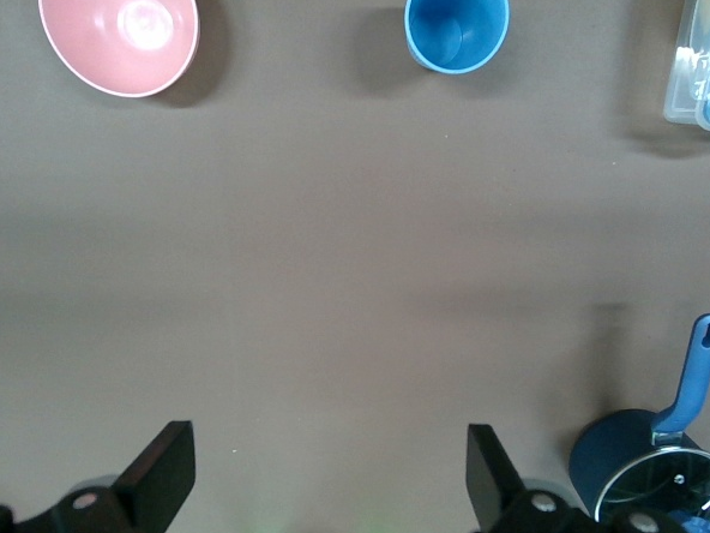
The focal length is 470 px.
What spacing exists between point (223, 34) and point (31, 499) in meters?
0.650

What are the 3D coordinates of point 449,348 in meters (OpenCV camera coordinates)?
(0.116, 0.102, 0.570)

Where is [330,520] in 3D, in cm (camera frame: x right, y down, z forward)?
(-3.5, 35.8, 65.2)

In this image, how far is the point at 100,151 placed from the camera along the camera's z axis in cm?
49.7

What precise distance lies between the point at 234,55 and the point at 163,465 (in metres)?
0.439

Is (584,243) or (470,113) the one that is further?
(584,243)

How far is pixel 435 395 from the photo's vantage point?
0.590 meters

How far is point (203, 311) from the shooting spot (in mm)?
553

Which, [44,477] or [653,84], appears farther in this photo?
[44,477]

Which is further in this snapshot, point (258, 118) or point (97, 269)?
point (97, 269)

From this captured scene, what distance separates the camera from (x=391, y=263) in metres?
0.536

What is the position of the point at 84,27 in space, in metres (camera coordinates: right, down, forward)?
(-0.252, -0.223, 0.434)

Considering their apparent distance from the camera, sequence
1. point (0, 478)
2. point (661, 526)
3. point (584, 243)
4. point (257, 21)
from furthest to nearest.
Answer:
1. point (0, 478)
2. point (584, 243)
3. point (257, 21)
4. point (661, 526)

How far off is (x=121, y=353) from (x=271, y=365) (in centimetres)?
18.2

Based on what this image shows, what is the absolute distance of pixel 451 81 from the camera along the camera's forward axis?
1.564 ft

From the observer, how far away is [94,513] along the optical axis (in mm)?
102

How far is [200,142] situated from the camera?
494mm

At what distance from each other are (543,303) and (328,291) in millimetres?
260

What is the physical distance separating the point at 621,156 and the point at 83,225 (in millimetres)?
602

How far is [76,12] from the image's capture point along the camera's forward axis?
428 millimetres

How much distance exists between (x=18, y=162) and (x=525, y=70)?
0.545 metres

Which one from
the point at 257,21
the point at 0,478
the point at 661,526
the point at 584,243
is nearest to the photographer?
the point at 661,526

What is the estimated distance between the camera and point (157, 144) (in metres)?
0.495
